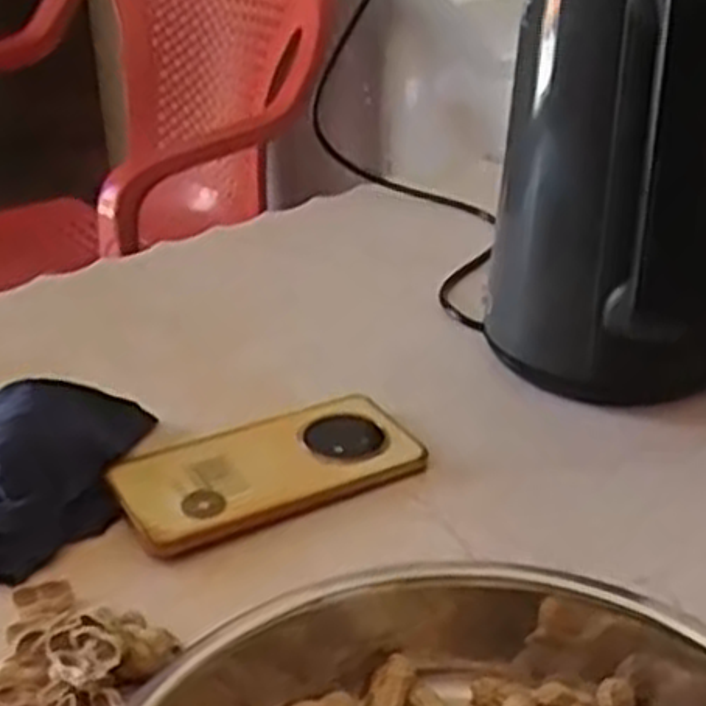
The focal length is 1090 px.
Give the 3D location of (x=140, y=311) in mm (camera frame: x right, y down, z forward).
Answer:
(-152, -29, 794)

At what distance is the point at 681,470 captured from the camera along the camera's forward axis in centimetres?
61.0

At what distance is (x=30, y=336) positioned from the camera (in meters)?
0.764

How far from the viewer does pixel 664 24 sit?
0.498m

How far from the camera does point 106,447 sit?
23.73 inches

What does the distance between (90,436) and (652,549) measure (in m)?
0.304

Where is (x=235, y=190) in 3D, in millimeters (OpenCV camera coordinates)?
(-137, -189, 1290)

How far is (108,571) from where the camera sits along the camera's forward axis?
0.536 meters

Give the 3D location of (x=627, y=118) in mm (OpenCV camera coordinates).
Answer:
(145, -123, 575)

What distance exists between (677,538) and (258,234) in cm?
48.2

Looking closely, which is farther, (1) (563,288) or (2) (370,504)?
(1) (563,288)

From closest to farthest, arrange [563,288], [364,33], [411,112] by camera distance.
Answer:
[563,288]
[364,33]
[411,112]

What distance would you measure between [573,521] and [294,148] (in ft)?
2.414

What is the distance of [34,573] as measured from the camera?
53.7cm

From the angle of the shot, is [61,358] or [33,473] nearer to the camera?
[33,473]

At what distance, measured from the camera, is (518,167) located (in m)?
0.684

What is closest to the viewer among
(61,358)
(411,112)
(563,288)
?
(563,288)

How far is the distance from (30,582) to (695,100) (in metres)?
0.393

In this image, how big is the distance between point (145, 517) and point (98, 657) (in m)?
0.126

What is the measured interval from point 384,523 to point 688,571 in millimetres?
157

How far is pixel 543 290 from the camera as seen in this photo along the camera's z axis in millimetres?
692

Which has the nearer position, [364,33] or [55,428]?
[55,428]

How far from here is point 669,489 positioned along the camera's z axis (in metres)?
0.593
